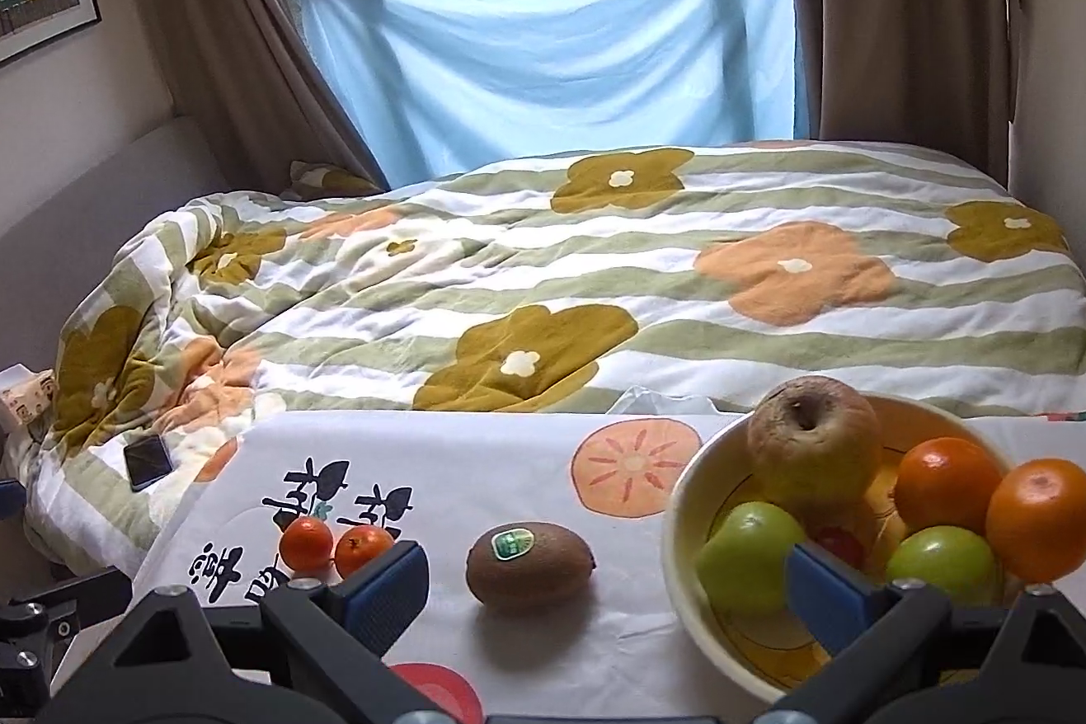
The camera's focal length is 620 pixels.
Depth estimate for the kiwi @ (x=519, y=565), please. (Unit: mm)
About 295 mm
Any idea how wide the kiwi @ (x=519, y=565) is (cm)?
About 4.5 cm
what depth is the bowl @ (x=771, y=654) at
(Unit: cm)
About 26.4 cm
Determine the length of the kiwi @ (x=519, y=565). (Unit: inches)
About 2.6 in
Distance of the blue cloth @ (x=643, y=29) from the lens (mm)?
About 1329 mm
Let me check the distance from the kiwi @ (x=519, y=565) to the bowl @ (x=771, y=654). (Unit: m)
About 0.130 m
